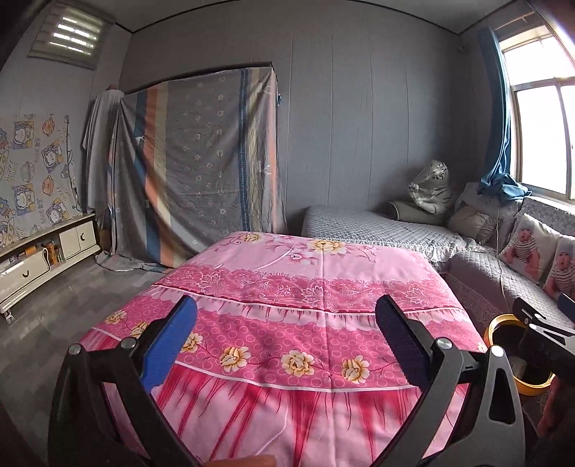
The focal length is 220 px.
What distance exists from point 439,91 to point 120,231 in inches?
141.89

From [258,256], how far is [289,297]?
21.0 centimetres

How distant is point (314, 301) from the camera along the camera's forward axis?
42.7cm

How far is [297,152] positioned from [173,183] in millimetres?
1125

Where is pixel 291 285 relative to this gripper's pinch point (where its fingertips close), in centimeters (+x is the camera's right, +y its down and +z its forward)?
(0.9, 8.1, 35.2)

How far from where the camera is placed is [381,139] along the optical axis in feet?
6.087

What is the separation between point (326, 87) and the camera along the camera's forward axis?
5.716ft

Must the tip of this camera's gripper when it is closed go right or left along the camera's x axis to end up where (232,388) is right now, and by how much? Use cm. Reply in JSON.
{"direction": "left", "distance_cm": 6.7}

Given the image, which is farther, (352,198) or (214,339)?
(352,198)

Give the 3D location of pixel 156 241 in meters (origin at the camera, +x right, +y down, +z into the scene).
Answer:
(-1.128, 0.067, 1.667)

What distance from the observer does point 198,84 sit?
1.321 m

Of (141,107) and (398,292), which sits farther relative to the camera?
(141,107)

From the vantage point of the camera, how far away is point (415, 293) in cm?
43.2

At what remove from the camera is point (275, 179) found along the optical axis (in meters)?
1.577

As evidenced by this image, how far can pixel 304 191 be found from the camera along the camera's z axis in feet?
6.745

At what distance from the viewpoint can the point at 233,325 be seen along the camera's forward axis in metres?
0.336

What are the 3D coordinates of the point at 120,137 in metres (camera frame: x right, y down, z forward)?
(-1.524, -0.881, 1.445)

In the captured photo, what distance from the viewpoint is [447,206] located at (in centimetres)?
170.7

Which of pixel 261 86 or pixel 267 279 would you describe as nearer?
pixel 267 279

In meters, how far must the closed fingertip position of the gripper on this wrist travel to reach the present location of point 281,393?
0.182

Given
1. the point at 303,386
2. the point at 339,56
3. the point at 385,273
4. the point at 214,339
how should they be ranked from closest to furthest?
the point at 303,386, the point at 214,339, the point at 385,273, the point at 339,56

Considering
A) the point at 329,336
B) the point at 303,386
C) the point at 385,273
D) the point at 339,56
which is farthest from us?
the point at 339,56

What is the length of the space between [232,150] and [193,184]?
0.397 meters

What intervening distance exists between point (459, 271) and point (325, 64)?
207.7 centimetres

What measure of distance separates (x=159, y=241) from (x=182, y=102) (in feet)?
3.817

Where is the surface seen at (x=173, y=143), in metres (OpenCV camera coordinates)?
(-0.893, -0.710, 1.469)

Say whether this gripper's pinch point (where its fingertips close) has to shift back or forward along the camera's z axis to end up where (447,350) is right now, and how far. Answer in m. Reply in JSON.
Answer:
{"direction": "back", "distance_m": 0.074}
